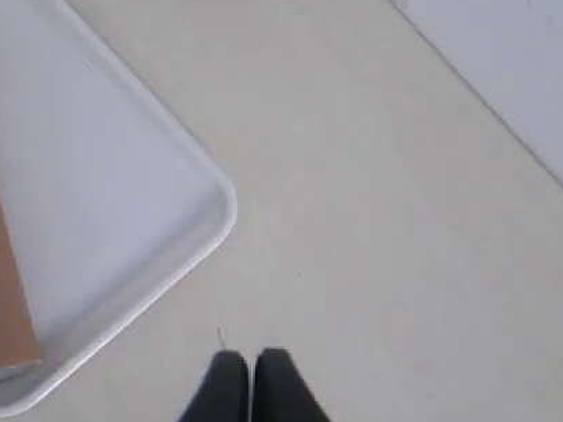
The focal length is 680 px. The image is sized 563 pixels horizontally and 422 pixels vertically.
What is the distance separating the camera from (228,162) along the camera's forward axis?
425mm

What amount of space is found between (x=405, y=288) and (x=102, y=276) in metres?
0.180

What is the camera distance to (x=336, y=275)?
412 mm

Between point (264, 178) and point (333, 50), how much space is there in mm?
104

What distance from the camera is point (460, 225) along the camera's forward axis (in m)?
0.432

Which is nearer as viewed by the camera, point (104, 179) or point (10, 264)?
point (10, 264)

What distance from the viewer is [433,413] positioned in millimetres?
394

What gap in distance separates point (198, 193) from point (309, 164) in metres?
0.074

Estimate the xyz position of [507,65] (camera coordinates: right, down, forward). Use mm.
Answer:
(135, -88, 418)

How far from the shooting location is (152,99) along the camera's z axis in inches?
16.60

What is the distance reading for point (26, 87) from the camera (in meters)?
0.419

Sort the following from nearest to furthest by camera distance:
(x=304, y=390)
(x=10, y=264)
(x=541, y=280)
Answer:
(x=304, y=390) < (x=10, y=264) < (x=541, y=280)

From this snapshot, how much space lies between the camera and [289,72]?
44.9cm

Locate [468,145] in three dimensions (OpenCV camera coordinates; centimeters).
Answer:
(12.2, -4.3, 45.0)

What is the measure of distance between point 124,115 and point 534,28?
24.2cm

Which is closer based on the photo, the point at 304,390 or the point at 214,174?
the point at 304,390

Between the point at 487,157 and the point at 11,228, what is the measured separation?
0.984ft

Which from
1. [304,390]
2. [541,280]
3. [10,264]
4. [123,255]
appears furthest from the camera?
[541,280]

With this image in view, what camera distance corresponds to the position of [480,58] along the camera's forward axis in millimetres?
433

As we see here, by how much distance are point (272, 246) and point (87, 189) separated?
116mm

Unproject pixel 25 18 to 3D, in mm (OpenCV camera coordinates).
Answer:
(-163, -123, 432)

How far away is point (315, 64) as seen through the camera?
454 mm
